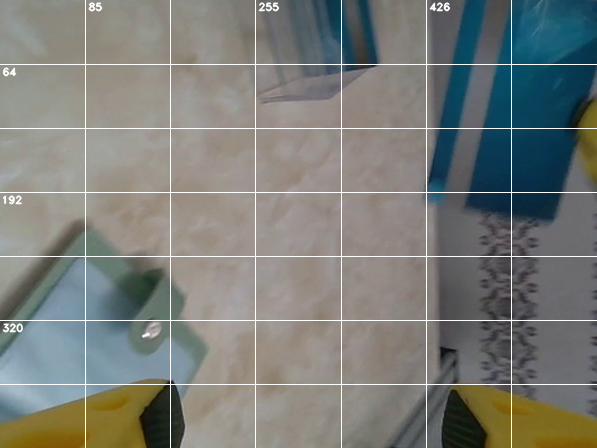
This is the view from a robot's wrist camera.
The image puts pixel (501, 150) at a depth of 18.5 cm.
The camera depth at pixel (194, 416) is 27.4 cm.
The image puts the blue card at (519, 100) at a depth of 18.1 cm.
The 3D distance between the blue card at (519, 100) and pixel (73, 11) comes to 18.7 cm.
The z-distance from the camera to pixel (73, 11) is 20.8 cm.
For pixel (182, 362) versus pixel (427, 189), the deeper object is pixel (182, 362).
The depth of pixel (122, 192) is 23.1 cm.
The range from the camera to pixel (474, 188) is 18.8 cm.
